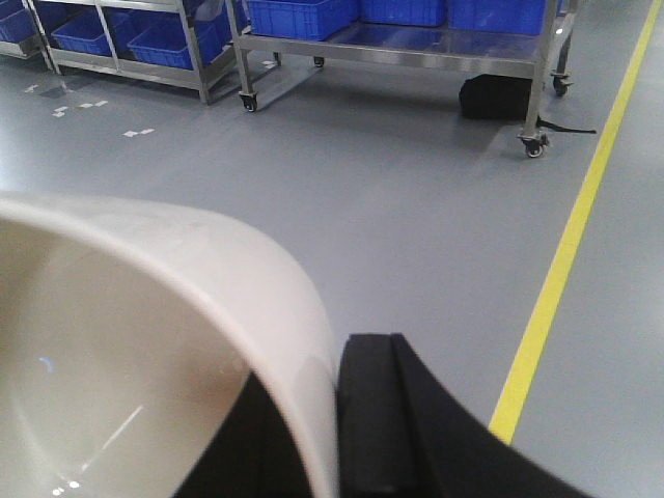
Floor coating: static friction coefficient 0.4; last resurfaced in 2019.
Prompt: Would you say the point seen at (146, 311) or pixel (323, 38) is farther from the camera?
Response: Pixel (323, 38)

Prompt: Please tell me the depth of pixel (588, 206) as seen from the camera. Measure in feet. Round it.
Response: About 6 feet

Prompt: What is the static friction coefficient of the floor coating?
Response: The static friction coefficient of the floor coating is 0.4.

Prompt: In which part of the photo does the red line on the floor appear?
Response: The line is yellow, on the right.

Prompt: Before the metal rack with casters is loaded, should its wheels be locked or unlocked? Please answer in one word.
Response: Locked

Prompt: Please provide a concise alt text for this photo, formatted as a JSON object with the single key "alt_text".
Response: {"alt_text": "A grey floor with a yellow line, metal racks holding blue bins, and a glossy white object in the foreground."}

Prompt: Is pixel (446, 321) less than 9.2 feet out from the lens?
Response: Yes

